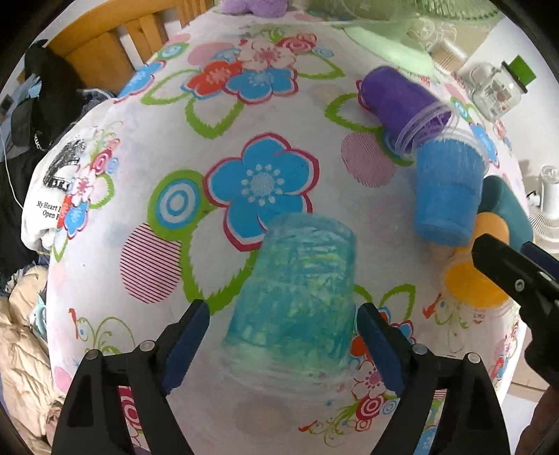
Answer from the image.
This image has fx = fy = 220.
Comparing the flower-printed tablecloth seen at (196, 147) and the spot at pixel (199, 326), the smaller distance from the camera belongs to the spot at pixel (199, 326).
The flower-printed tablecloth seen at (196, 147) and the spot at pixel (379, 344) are 187 mm apart.
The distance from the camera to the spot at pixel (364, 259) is 153 mm.
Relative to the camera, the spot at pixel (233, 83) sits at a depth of 171 mm.
